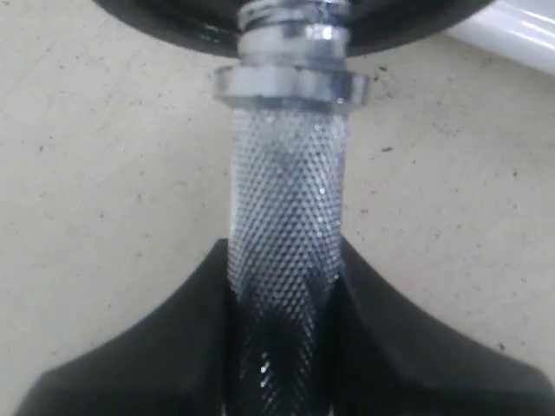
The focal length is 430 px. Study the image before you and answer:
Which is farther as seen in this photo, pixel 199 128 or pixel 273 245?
pixel 199 128

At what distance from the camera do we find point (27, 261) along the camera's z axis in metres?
0.179

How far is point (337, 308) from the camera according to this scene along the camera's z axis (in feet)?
0.296

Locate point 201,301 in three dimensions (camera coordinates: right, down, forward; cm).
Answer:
(-1.4, 2.2, 8.3)

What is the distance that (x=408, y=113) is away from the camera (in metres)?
0.156

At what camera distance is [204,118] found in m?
0.168

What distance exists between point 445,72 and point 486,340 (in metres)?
0.095

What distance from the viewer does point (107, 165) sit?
0.572 feet

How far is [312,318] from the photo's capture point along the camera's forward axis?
0.087 m

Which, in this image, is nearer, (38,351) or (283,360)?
(283,360)

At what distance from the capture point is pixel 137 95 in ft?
0.567

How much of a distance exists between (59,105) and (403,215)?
0.145 meters

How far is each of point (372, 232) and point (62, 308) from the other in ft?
0.422

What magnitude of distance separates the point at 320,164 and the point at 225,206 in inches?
3.38

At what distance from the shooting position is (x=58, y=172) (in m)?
0.178

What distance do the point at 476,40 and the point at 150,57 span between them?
122 mm

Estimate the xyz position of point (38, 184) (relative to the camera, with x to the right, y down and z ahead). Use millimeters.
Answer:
(-99, -2, 179)

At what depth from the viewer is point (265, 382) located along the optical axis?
8.7 cm

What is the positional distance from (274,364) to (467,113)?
114 millimetres

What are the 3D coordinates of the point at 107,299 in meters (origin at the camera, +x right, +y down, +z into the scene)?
(-0.068, 0.045, 0.173)

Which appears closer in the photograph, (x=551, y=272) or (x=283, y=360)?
(x=283, y=360)
